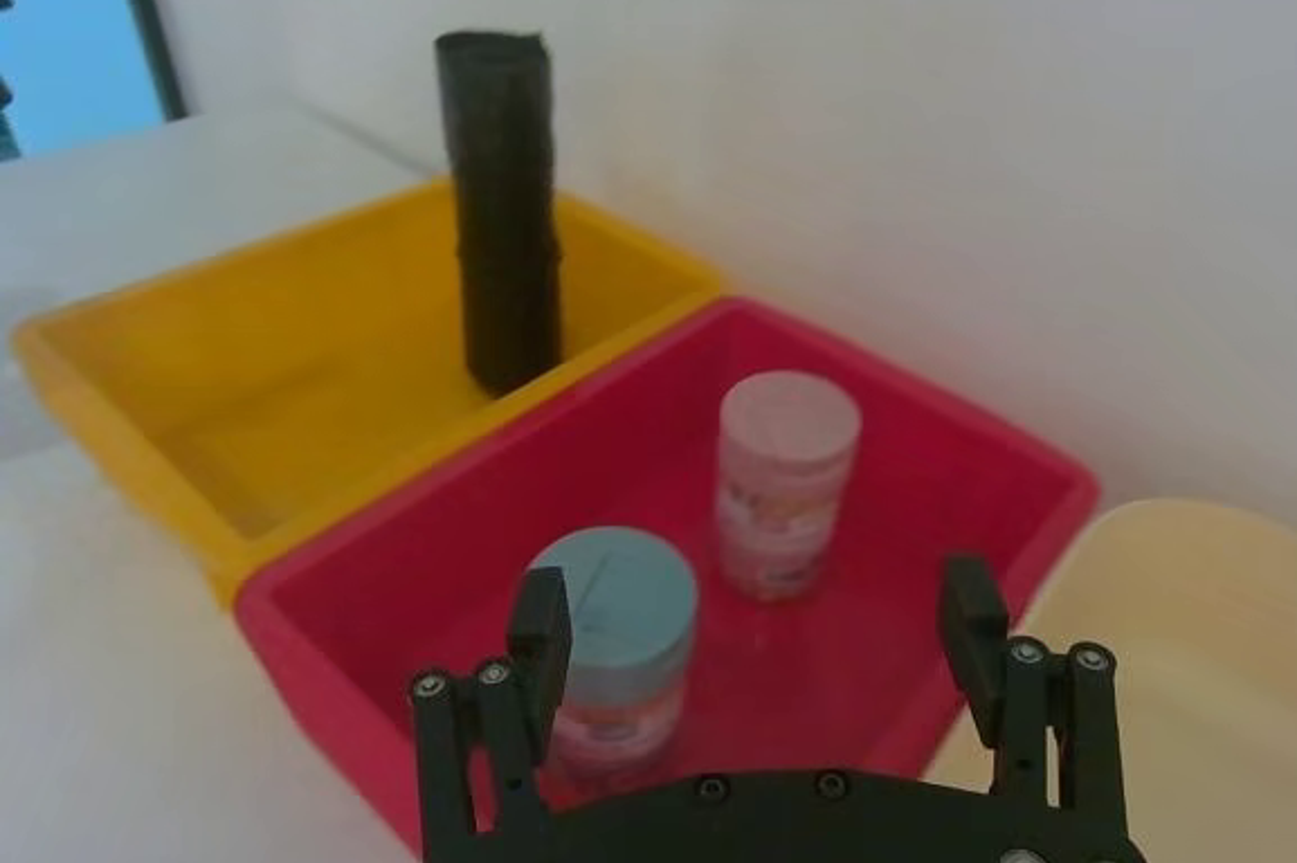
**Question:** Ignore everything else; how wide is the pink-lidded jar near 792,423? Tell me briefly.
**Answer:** In reality, the pink-lidded jar near 792,423 is 4.3 centimetres wide.

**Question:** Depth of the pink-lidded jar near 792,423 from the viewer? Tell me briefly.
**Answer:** The camera sees the pink-lidded jar near 792,423 at a depth of 30.8 centimetres.

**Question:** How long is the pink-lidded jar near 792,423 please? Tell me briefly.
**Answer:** The estimated length of the pink-lidded jar near 792,423 is 8.6 centimetres.

